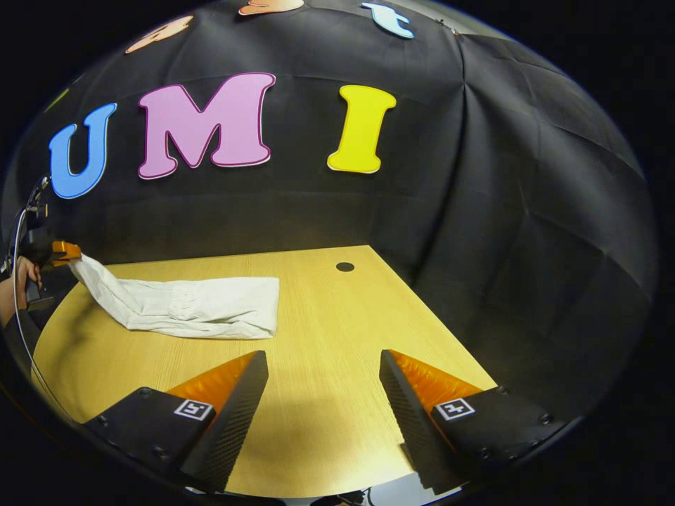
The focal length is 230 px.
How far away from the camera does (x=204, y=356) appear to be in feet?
1.067

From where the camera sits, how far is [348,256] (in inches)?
29.25

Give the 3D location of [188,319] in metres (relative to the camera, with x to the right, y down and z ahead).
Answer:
(-0.320, 0.163, 0.389)

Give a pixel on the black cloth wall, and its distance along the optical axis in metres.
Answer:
(500, 211), 0.559 metres

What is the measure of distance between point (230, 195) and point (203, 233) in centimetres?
17.4

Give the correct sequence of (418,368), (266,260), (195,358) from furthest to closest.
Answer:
(266,260) > (195,358) > (418,368)

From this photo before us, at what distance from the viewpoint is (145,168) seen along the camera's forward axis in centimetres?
39.0

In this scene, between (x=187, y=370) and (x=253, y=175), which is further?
(x=253, y=175)

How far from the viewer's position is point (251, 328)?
390 mm

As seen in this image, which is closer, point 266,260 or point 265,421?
point 265,421

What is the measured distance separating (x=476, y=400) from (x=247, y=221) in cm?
67.1

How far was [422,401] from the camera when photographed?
7.7cm

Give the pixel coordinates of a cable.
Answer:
(19,232)

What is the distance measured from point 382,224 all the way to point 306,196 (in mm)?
292

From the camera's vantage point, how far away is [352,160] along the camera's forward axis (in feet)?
1.914

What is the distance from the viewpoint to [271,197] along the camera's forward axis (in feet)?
1.939

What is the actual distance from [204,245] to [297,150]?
1.434ft

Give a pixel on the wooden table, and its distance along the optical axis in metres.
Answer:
(325, 337), 0.408 metres

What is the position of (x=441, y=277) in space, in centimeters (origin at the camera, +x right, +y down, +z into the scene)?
(38.2, 10.1, 76.1)

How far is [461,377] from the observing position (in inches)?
12.06
